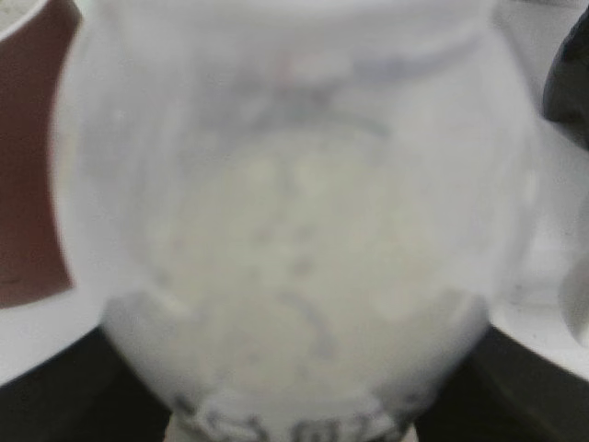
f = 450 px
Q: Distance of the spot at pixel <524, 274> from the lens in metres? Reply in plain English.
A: From the lens, the spot at pixel <524, 274> is about 0.152 metres away.
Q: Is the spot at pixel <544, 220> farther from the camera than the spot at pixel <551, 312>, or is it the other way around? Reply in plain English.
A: Between the spot at pixel <551, 312> and the spot at pixel <544, 220>, the one that lies farther from the camera is the spot at pixel <544, 220>.
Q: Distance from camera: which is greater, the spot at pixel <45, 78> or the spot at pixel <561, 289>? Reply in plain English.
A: Between the spot at pixel <45, 78> and the spot at pixel <561, 289>, the greater distance from the camera belongs to the spot at pixel <561, 289>.
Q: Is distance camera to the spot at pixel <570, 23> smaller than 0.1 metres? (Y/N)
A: N
